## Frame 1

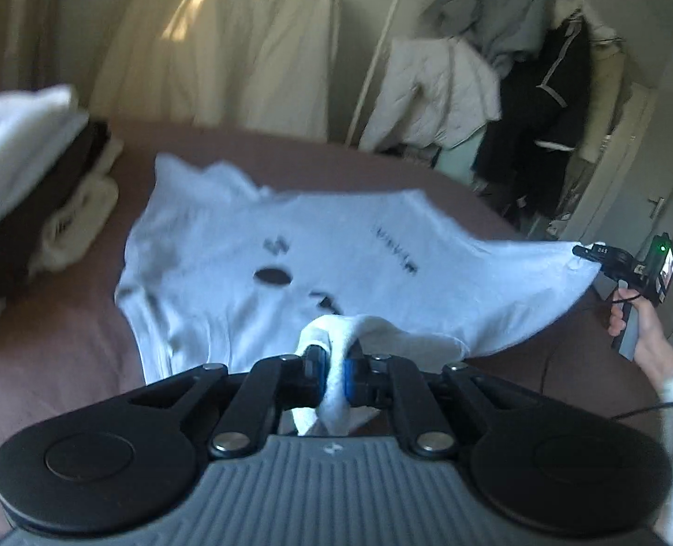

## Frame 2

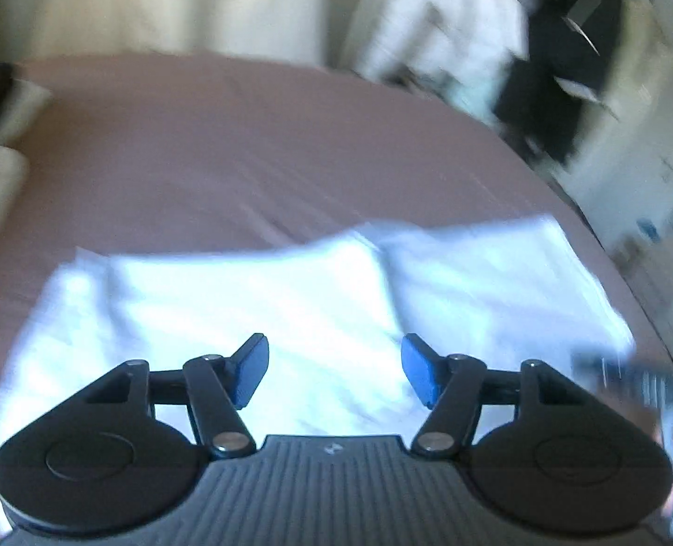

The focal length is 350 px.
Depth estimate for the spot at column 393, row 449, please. 2.4 inches.
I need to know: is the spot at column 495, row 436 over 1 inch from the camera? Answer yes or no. Yes.
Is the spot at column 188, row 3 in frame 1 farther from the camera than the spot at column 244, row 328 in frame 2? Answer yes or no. Yes.
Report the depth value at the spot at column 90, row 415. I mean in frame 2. 2.4 inches.
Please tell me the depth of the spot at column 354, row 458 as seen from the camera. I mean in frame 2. 2.3 inches.
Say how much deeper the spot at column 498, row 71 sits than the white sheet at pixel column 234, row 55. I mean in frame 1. 11.6 inches.
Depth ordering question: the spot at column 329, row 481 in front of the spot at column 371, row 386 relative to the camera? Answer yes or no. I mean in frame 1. Yes.
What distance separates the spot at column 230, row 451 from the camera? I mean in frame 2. 2.4 inches.
